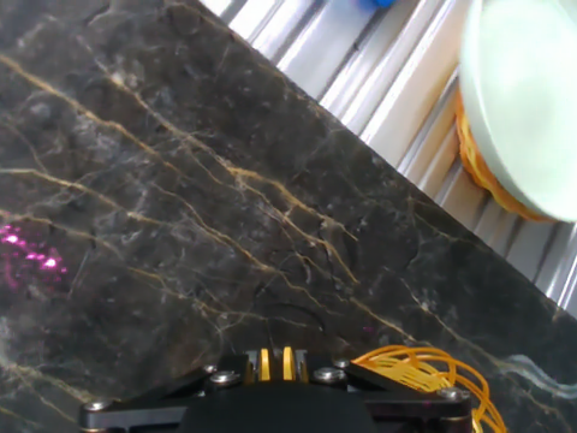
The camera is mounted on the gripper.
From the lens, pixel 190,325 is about 0.304 m away.
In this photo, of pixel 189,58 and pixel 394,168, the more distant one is pixel 394,168.
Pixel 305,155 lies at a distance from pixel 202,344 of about 0.132 m.
